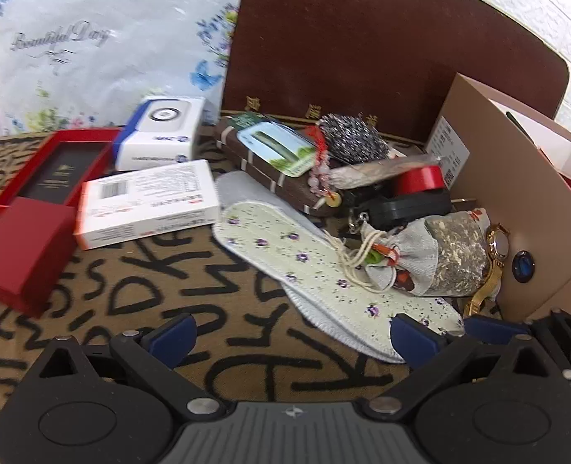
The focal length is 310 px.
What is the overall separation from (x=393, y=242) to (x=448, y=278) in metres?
0.048

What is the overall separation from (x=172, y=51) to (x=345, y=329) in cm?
33.1

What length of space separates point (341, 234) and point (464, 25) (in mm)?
305

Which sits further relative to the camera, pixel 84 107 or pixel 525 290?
pixel 84 107

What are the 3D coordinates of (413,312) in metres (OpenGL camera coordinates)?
(0.091, -0.056, -0.201)

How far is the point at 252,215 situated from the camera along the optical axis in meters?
0.245

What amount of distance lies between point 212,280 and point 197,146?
0.155 m

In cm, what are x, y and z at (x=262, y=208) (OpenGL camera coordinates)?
(-1.9, 1.9, -25.2)

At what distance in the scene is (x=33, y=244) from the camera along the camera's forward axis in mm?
155

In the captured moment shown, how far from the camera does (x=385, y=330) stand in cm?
18.7

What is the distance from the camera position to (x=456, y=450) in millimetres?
39

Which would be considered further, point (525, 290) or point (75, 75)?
point (75, 75)

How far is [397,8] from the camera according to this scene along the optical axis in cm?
26.2

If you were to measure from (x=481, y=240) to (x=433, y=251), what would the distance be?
5.8cm

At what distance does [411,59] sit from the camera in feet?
1.000

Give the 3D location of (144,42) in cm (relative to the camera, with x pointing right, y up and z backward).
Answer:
(-16.2, 21.8, -27.8)

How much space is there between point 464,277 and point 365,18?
28.3cm

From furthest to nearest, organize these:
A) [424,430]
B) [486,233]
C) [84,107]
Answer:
[84,107]
[486,233]
[424,430]

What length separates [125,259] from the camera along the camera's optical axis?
0.659 feet

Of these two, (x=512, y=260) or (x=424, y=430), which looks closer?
(x=424, y=430)

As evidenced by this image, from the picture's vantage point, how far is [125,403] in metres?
0.054

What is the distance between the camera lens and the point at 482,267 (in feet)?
0.662

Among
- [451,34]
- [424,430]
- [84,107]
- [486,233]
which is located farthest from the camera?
[84,107]
